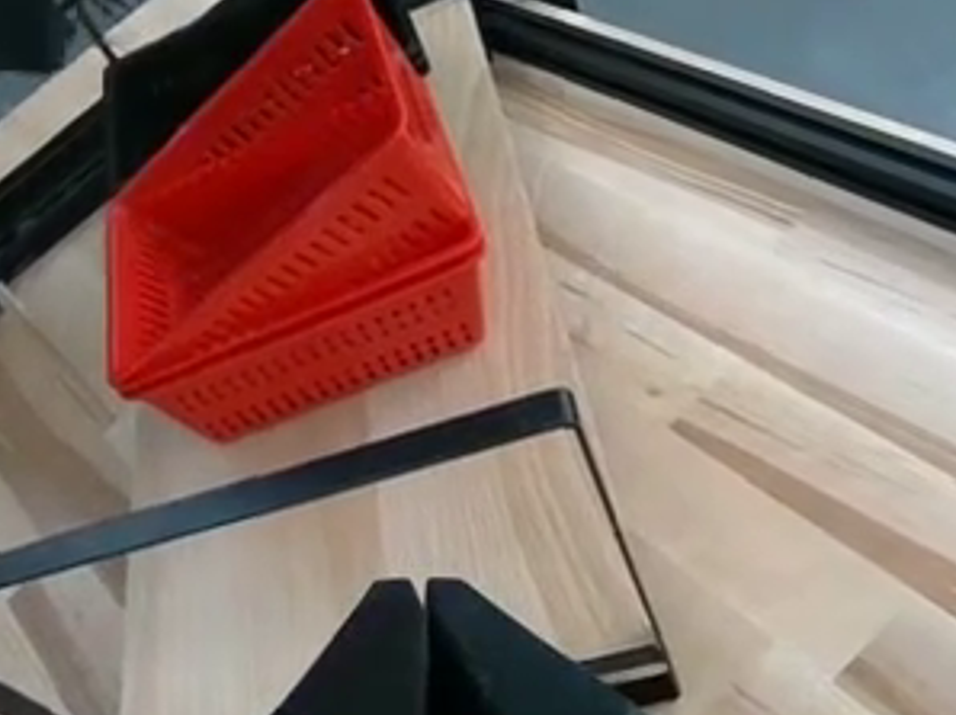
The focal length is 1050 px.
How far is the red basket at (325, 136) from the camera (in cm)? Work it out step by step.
True size ≈ 13.6 cm
Edge pixels: (215, 96), (333, 394)
Apparent size = √((333 − 215)² + (394 − 96)²) = 321 px
Depth = focal length × true size ÷ apparent size = 1050 × 13.6 ÷ 321 = 44.5 cm
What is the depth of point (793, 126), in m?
0.475
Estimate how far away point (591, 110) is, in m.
0.549
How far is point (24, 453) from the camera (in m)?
0.572
